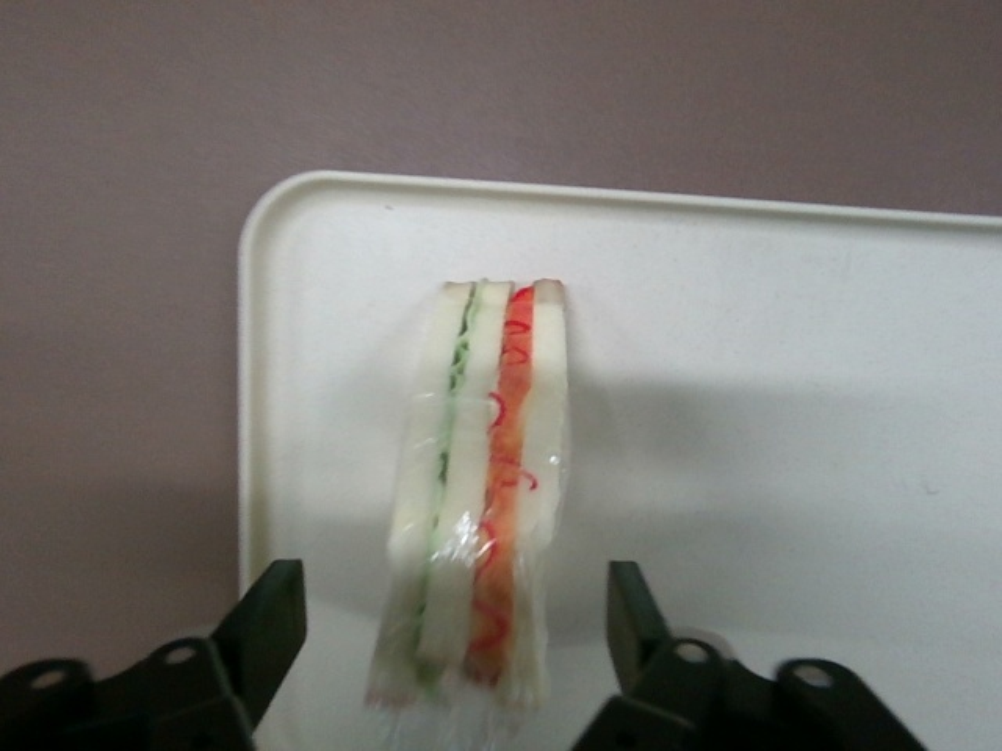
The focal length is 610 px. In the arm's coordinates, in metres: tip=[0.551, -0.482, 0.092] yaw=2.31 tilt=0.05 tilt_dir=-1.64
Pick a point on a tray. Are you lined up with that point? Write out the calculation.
Tray: at (788, 363)
Spot straight below the gripper: (460, 577)
Gap right in the image ≈ 0.122 m
Gap up in the image ≈ 0.048 m
Image right, in the arm's axes = (cos(yaw), sin(yaw)) = (cos(2.31), sin(2.31)) = (-0.674, 0.739)
Image up, in the arm's axes = (-sin(yaw), cos(yaw)) = (-0.739, -0.674)
Move = gap right · image right + gap up · image up = 0.122 · (-0.674, 0.739) + 0.048 · (-0.739, -0.674) = (-0.118, 0.058) m
Goal = tip + move = (0.551, -0.482) + (-0.118, 0.058) = (0.433, -0.424) m
Distance to move = √((-0.118)² + 0.058²) = 0.131 m
Lined up (within 0.02 m)? 0.131 ≥ 0.02, so no
